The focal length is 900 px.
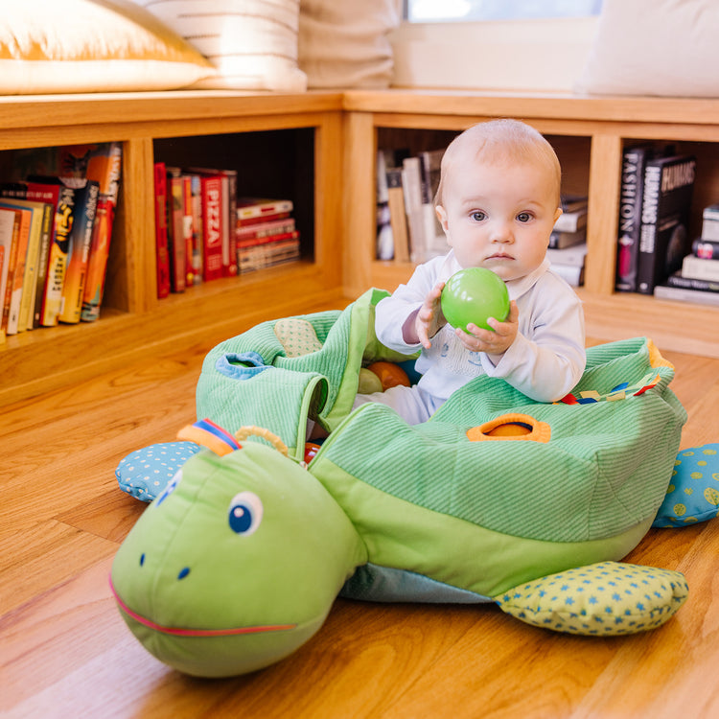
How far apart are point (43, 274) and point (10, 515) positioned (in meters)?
0.59

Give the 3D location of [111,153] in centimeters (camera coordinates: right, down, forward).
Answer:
(-44, -36, 159)

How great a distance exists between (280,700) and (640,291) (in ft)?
4.44

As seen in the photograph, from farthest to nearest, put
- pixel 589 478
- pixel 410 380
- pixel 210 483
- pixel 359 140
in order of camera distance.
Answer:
1. pixel 359 140
2. pixel 410 380
3. pixel 589 478
4. pixel 210 483

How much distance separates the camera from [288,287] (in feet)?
6.77

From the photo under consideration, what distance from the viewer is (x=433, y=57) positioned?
8.00 ft

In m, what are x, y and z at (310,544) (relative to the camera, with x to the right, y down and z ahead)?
(-0.04, 0.16, 0.78)

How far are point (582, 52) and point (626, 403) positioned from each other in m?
1.47

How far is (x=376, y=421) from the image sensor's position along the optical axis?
0.92 metres

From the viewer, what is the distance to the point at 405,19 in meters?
2.56

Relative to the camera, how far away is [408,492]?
0.88m

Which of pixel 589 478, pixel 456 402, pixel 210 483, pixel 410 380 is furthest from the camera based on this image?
pixel 410 380

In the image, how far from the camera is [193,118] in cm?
171

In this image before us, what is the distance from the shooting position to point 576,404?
1081 millimetres

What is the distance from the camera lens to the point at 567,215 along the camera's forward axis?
1.95m

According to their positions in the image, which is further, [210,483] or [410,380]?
[410,380]

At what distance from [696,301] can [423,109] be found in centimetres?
71

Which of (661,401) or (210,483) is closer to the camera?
(210,483)

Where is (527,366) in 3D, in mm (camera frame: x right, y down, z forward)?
(188, 8, 1011)

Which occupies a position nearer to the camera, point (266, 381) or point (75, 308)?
point (266, 381)

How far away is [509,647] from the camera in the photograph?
0.85m

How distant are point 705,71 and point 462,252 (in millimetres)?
993

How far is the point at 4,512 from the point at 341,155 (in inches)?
51.3
